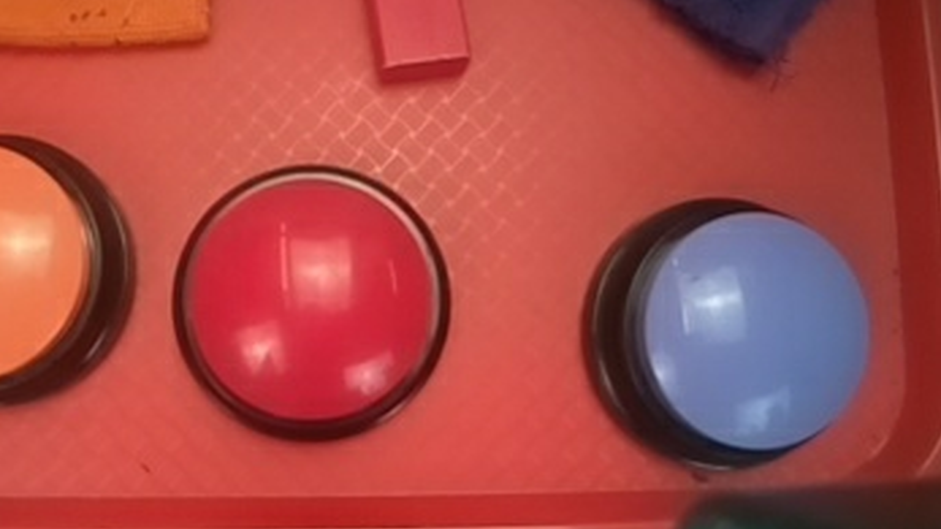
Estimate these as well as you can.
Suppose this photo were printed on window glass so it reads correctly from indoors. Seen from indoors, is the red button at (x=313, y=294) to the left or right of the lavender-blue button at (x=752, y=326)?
Left.
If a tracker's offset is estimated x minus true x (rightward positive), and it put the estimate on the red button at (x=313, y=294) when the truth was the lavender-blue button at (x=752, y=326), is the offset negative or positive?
Negative.
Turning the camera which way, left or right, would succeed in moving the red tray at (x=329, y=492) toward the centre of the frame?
Left.
